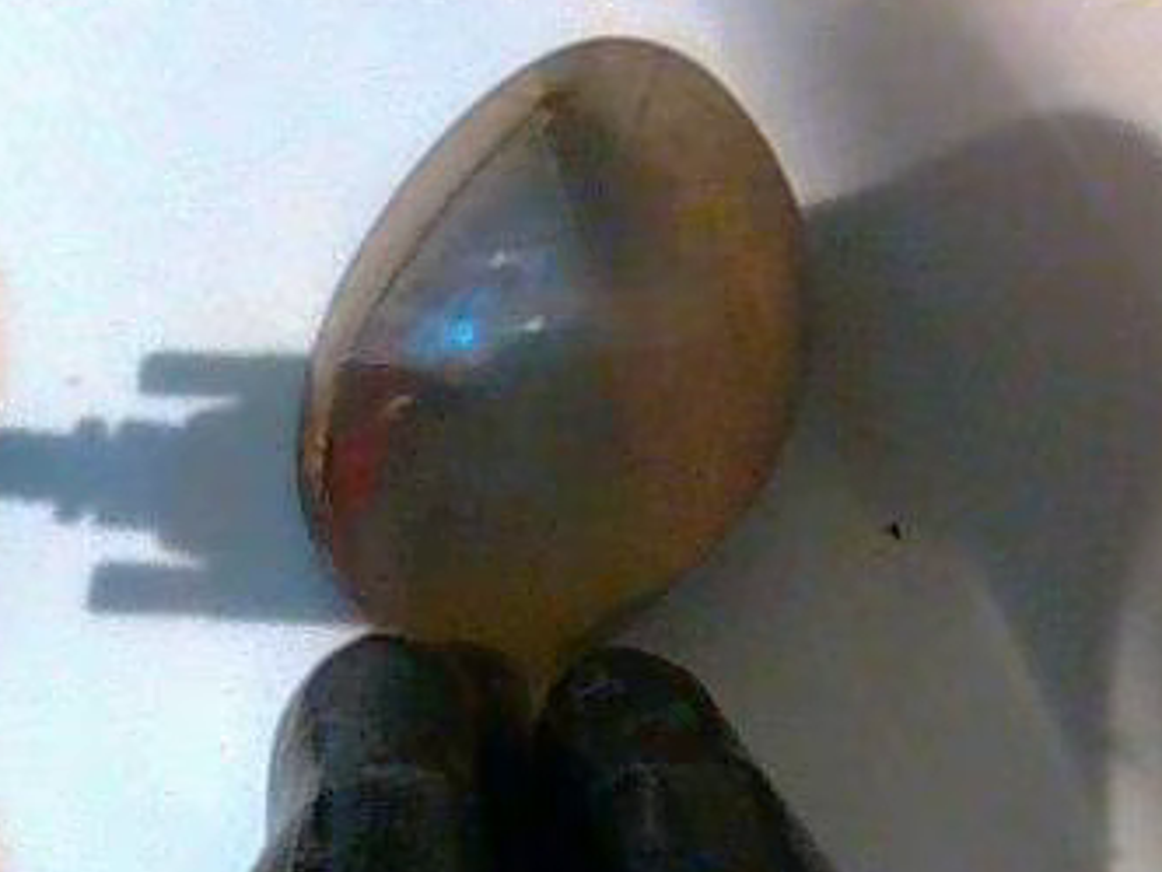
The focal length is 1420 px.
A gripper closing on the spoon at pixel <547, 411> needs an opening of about 2 in.
